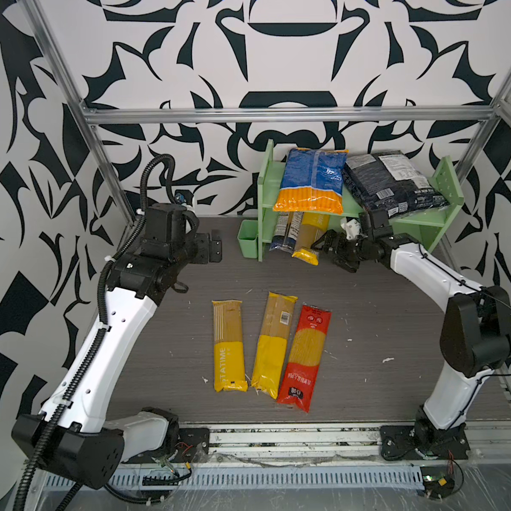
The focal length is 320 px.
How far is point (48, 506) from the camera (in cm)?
68.3
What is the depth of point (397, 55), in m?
0.849
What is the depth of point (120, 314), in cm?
44.5
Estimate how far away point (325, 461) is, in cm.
73.2
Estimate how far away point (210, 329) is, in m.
0.934
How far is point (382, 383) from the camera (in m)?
0.847
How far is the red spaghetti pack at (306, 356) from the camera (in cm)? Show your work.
Edges: (293, 405), (318, 306)
True span ≈ 28.1 cm
Span in pixels = √((318 - 293)² + (405 - 306)²) = 102 px
Distance from the camera = focal length · true span / span in pixels = 320 · 28.1 / 102 = 88.2 cm
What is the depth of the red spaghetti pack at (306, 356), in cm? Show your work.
Edges: (290, 352), (321, 360)
True span ≈ 8.8 cm
Span in pixels = √((321 - 290)² + (360 - 352)²) = 32 px
Distance from the camera = focal length · true span / span in pixels = 320 · 8.8 / 32 = 88.0 cm
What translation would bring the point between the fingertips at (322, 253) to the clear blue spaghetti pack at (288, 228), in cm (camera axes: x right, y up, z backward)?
-9.4, 7.6, -6.0
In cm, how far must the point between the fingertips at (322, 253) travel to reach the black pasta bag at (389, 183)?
25.9
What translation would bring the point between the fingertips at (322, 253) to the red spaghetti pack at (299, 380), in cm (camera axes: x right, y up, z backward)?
-7.3, -32.2, 10.5
